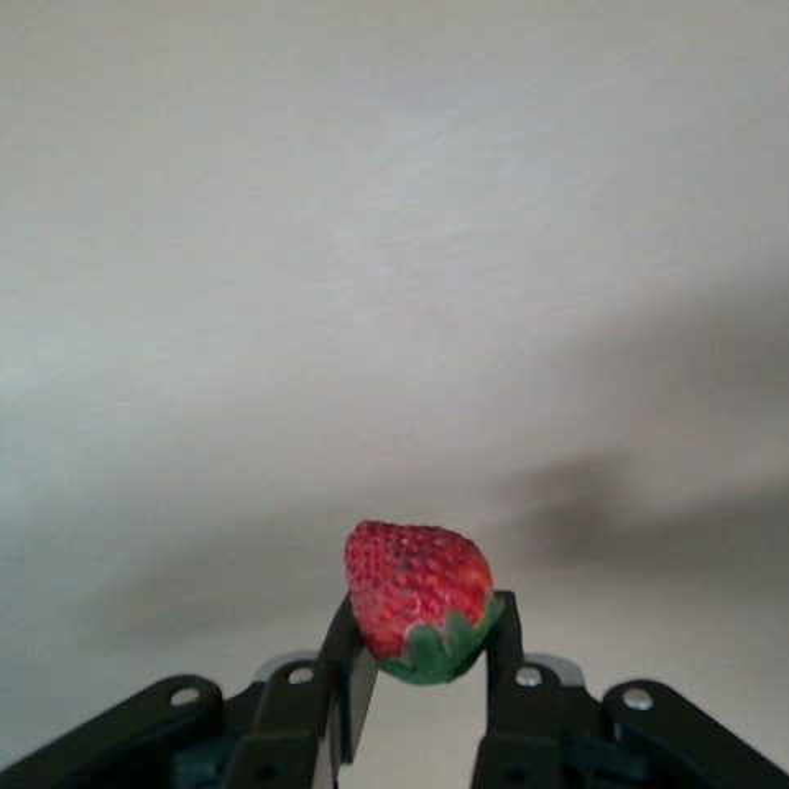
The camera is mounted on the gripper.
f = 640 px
the small red strawberry near (426,607) aperture needed (meters): 0.03
viewer distance to the small red strawberry near (426,607) (meters): 0.13
